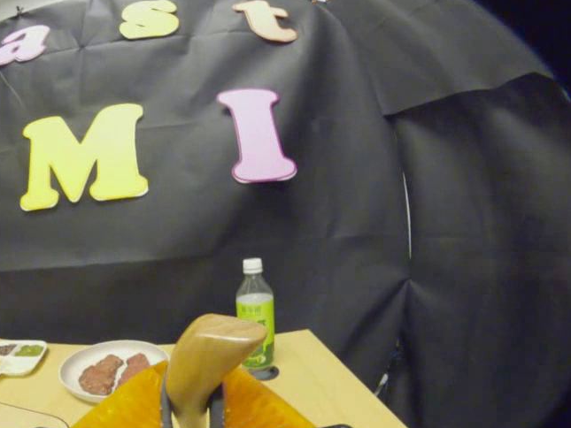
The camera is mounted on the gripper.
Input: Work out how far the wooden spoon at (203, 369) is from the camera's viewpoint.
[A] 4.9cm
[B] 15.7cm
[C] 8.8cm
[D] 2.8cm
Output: C
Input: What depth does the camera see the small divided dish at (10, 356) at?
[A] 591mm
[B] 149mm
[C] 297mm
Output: C
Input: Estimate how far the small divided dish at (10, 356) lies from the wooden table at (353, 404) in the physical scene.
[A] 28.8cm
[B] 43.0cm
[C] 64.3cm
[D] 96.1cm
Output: C
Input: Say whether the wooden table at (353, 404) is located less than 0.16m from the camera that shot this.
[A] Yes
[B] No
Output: B
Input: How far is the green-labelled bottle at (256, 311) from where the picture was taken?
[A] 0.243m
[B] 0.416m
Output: B
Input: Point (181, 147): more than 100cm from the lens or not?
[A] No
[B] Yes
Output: A
